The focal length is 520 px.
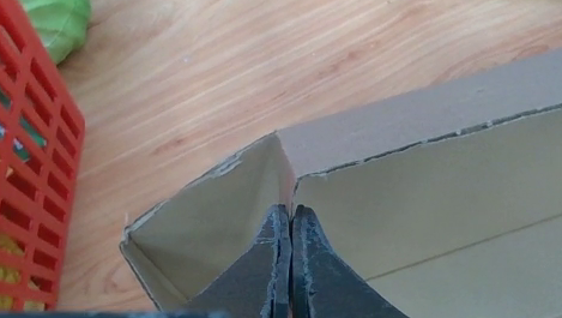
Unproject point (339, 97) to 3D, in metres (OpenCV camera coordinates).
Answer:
(0.043, -0.045, 0.379)

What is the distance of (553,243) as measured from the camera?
0.33m

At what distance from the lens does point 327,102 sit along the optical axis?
379 millimetres

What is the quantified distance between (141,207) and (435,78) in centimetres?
23.1

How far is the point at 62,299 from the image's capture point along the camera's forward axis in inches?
13.36

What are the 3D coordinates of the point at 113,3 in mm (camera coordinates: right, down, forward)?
(-133, -124, 413)

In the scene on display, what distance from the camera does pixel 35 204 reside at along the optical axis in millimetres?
285

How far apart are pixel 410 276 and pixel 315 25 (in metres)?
0.20

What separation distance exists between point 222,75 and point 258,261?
30.1cm

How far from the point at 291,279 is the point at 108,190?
11.46 inches

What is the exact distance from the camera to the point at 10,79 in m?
0.25

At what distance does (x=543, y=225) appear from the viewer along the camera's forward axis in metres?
0.34

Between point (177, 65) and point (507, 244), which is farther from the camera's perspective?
point (177, 65)

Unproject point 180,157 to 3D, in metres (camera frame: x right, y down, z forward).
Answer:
(-0.071, -0.001, 0.368)

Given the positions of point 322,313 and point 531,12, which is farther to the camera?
point 531,12

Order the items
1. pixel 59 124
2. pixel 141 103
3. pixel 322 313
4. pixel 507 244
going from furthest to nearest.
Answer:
pixel 141 103 > pixel 507 244 > pixel 59 124 > pixel 322 313

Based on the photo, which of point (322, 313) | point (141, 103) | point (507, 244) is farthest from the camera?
point (141, 103)

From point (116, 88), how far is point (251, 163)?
0.25 metres

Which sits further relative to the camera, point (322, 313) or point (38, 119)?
point (38, 119)

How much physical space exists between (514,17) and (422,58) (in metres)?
0.08

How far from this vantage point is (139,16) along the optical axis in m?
0.41

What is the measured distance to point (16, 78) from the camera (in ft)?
0.85

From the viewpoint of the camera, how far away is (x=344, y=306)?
82mm
